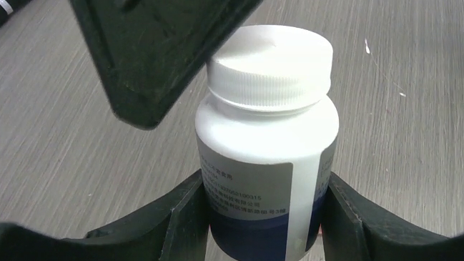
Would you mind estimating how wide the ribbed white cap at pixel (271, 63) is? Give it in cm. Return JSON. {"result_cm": 3.6}
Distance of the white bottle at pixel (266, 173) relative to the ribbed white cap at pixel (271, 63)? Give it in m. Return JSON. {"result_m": 0.032}
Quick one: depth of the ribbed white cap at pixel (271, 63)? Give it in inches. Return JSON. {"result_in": 3.3}
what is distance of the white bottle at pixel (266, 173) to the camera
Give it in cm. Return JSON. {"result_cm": 9.4}
